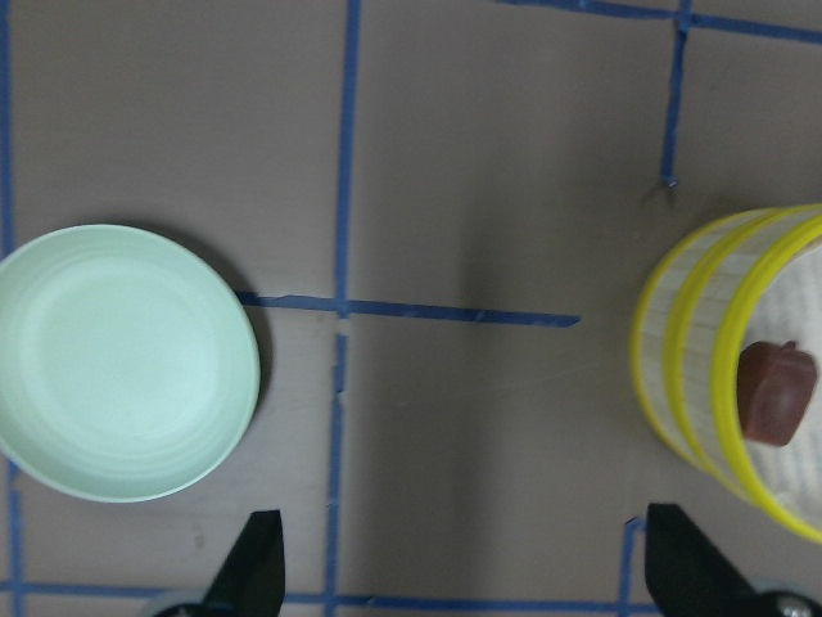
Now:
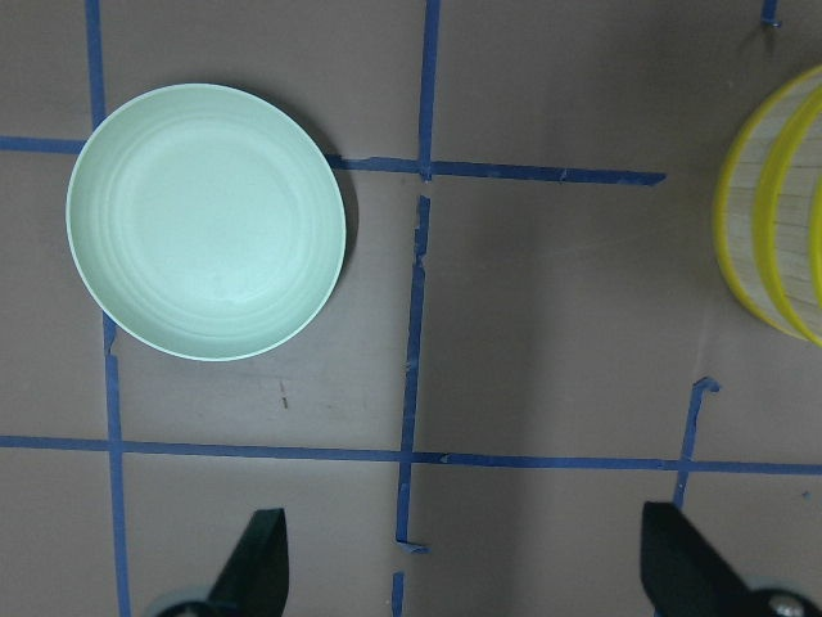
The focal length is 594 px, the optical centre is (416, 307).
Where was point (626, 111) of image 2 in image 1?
[540, 255]
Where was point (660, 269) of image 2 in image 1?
[581, 407]
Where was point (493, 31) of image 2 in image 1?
[410, 180]
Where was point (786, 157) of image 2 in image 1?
[686, 312]
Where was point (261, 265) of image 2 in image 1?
[176, 401]
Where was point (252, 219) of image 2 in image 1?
[168, 355]
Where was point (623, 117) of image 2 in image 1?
[538, 261]
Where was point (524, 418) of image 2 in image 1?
[448, 559]
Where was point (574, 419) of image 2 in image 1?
[500, 561]
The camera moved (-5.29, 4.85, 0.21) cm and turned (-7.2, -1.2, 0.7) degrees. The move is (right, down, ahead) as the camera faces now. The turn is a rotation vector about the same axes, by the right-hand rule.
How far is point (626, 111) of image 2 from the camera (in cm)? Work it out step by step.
In image 1: (540, 255)
Lens distortion: small
Without the rotation = (540, 255) rotated by (7.2, 1.2, -0.7) degrees = (554, 176)
Shift in x = 554 − 626 = -72 px
Pixels from centre = 554 − 416 = 138 px
Depth = (focal length × move right − pixels from centre × move ahead) / shift = (594 × (-5.29) − 138 × 0.21) / (-72) = (-3142.26 − 28.98) / (-72) = -3171.24 / (-72) = 44.0 cm
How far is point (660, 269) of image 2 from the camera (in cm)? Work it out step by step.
In image 1: (581, 407)
Lens distortion: small
Without the rotation = (581, 407) rotated by (7.2, 1.2, -0.7) degrees = (593, 330)
Shift in x = 593 − 660 = -67 px
Pixels from centre = 593 − 416 = 177 px
Depth = (focal length × move right − pixels from centre × move ahead) / shift = (594 × (-5.29) − 177 × 0.21) / (-67) = (-3142.26 − 37.17) / (-67) = -3179.43 / (-67) = 47.5 cm
